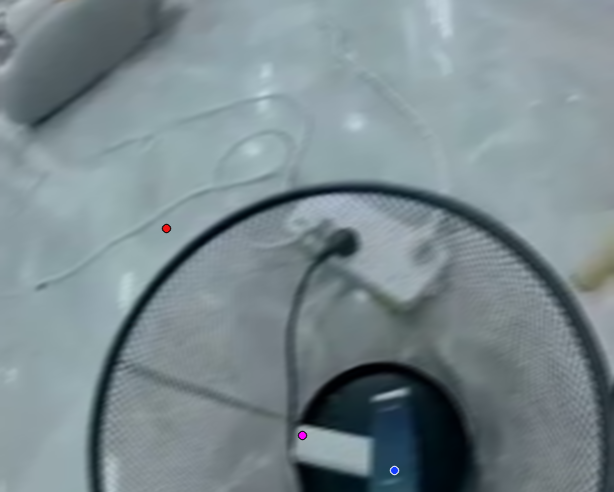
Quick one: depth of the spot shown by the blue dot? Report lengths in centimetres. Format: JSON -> {"value_cm": 23.9}
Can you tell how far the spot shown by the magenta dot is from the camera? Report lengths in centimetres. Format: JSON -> {"value_cm": 33.5}
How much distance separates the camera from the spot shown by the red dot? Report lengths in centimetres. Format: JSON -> {"value_cm": 63.2}
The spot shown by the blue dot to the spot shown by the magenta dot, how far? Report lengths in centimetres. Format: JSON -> {"value_cm": 12.6}
